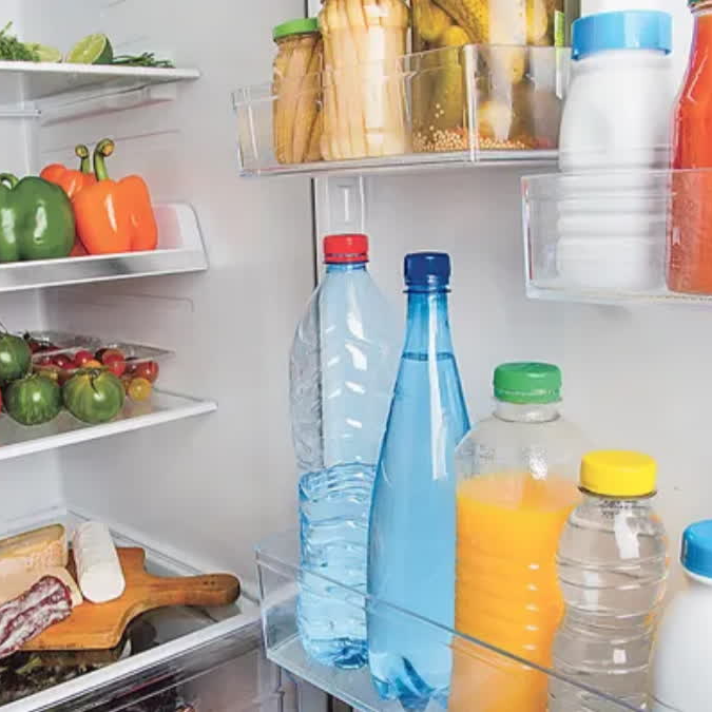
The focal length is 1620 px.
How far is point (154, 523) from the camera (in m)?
1.728
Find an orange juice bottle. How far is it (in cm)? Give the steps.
Pixel: (513, 541)
Endpoints: (495, 711), (531, 364)
Span in the image = √((531 − 495)² + (711 − 364)²) = 349 px
Physical span ≈ 23.3 cm
Distance from the camera = focal length × physical span / span in the image = 1620 × 23.3 / 349 = 108.2 cm
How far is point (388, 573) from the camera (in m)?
1.161
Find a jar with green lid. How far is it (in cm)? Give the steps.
Pixel: (297, 92)
Endpoints: (296, 162), (299, 19)
Span in the image = √((299 − 296)² + (162 − 19)²) = 143 px
Physical span ≈ 10.4 cm
Distance from the camera = focal length × physical span / span in the image = 1620 × 10.4 / 143 = 117.8 cm
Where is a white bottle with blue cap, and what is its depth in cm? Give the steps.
Pixel: (615, 152)
Endpoints: (608, 289), (626, 11)
Span in the image = √((626 − 608)² + (289 − 11)²) = 279 px
Physical span ≈ 17.2 cm
Distance from the camera = focal length × physical span / span in the image = 1620 × 17.2 / 279 = 99.9 cm
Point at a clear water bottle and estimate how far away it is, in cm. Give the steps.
Pixel: (418, 499)
Endpoints: (406, 705), (433, 252)
Span in the image = √((433 − 406)² + (705 − 252)²) = 454 px
Physical span ≈ 32.0 cm
Distance from the camera = focal length × physical span / span in the image = 1620 × 32.0 / 454 = 114.2 cm
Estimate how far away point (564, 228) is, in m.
1.024
